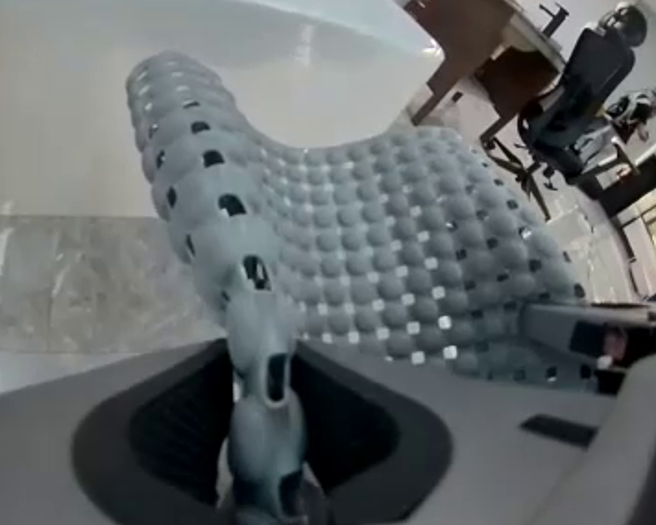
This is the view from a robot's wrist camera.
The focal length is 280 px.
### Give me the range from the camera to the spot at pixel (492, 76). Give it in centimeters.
That's 151.2 centimeters.

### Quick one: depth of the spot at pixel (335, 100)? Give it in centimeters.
Depth: 42.8 centimeters.

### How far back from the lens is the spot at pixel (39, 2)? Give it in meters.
Somewhere near 0.113 meters.

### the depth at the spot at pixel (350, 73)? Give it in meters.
The spot at pixel (350, 73) sits about 0.378 meters away.

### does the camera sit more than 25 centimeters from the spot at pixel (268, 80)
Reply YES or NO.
YES

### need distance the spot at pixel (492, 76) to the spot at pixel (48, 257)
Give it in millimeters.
The distance is about 2374 millimeters.

